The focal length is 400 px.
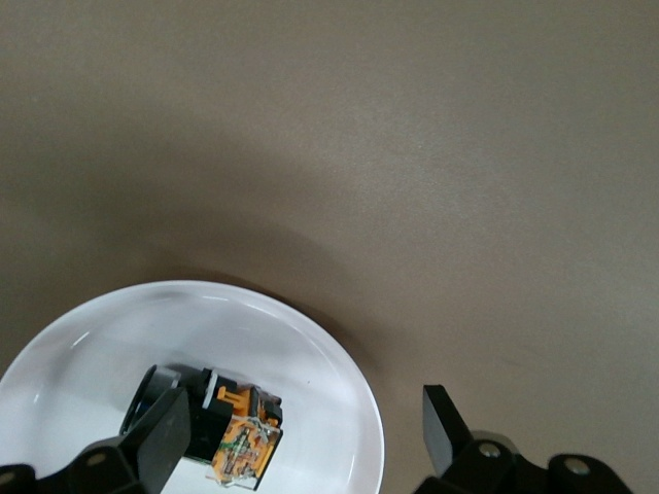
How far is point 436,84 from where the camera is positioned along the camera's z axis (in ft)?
0.612

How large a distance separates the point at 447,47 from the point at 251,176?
0.357 ft

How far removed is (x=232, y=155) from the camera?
0.184m

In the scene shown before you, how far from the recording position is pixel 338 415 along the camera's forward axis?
0.209 m

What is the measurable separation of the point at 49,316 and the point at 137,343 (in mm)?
43

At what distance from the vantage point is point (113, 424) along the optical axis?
0.656ft

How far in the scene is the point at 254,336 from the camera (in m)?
0.194

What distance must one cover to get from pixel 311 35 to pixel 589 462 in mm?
183

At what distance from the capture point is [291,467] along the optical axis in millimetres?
213

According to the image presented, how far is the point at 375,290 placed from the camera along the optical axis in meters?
0.203

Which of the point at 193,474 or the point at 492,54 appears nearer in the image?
the point at 492,54

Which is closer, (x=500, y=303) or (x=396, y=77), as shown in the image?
(x=396, y=77)

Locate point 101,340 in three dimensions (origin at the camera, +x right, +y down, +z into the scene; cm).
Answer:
(-11.1, 4.4, 19.0)

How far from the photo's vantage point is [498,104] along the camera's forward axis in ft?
0.627

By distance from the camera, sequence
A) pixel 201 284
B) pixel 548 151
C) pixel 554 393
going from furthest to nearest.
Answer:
pixel 554 393
pixel 548 151
pixel 201 284

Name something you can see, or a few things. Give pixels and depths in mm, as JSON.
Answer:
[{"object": "switch", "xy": [221, 422], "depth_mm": 174}]

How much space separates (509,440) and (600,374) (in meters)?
0.067

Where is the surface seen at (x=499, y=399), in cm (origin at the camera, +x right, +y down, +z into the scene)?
(9.4, 8.5, 22.2)
